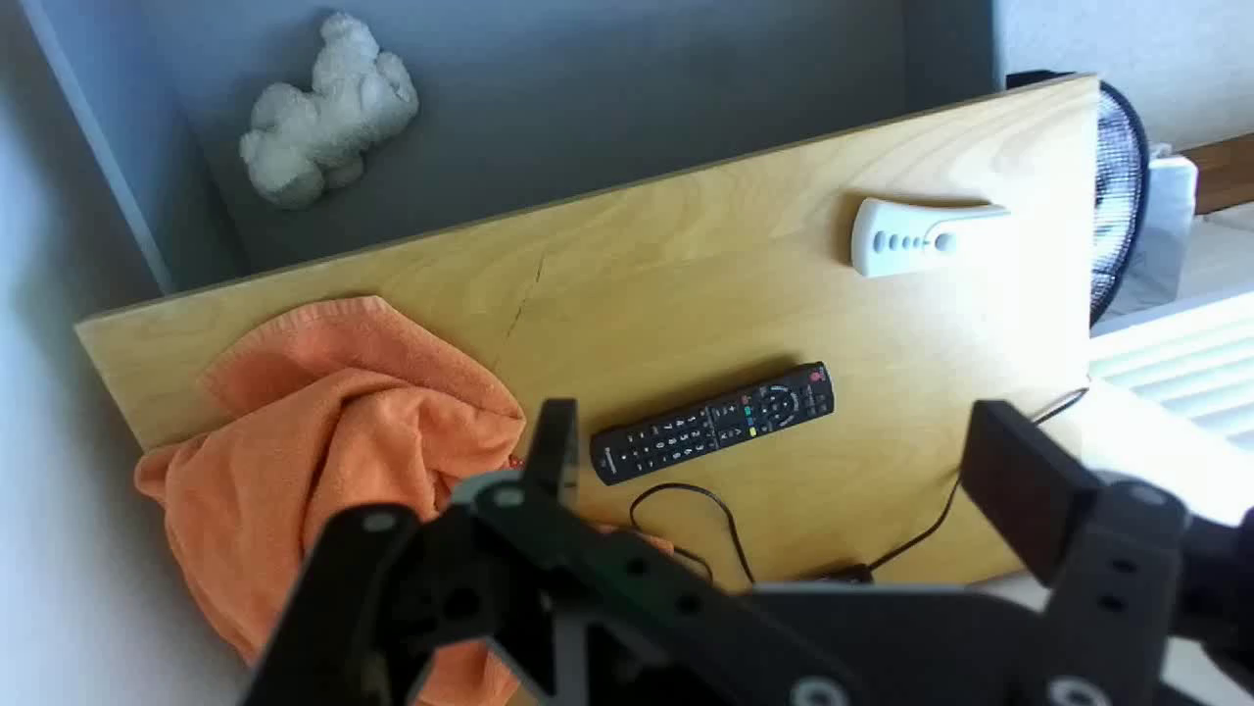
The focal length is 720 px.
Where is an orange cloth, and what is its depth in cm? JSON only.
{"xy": [343, 441], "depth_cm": 50.7}
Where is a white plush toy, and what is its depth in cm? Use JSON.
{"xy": [328, 114], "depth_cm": 64.0}
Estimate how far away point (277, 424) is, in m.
0.511
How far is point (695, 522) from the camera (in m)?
0.666
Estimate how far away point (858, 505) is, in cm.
68.6
